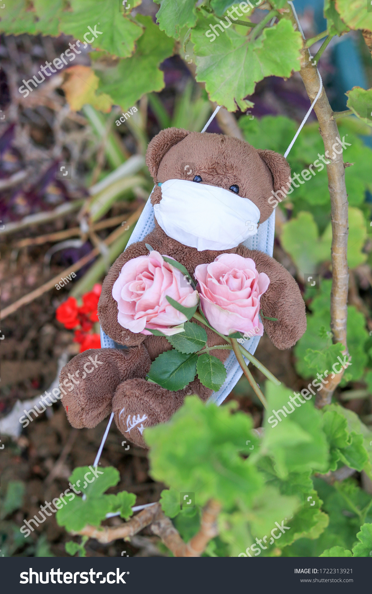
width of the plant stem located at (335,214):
0.5 in
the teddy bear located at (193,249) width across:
6.1 in
